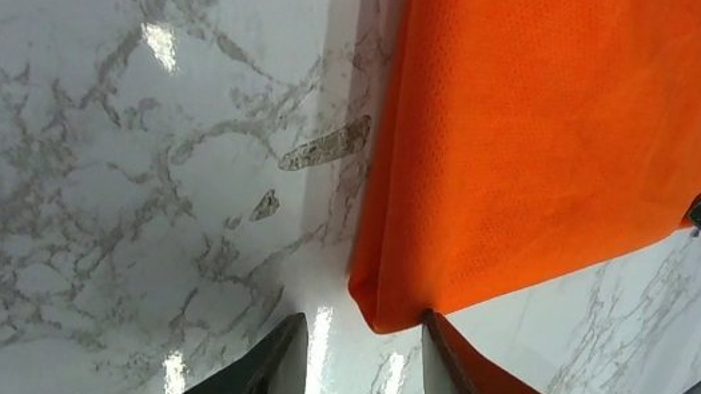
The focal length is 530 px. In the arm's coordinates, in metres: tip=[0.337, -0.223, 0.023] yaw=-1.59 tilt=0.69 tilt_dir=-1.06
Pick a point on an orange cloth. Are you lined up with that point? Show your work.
Orange cloth: pixel (584, 83)
Spot straight below the gripper: (344, 308)
Gap right in the image ≈ 0.075 m
Gap up in the image ≈ 0.057 m
Image right, in the arm's axes = (cos(yaw), sin(yaw)) = (cos(-1.59), sin(-1.59)) = (-0.019, -1.000)
Image up, in the arm's axes = (-sin(yaw), cos(yaw)) = (1.000, -0.019)
Move = gap right · image right + gap up · image up = 0.075 · (-0.019, -1.000) + 0.057 · (1.000, -0.019) = (0.056, -0.076) m
New position = tip + move = (0.337, -0.223) + (0.056, -0.076) = (0.393, -0.299) m
Distance to move = √(0.056² + (-0.076)²) = 0.094 m
Lined up (within 0.02 m)? 0.094 ≥ 0.02, so no
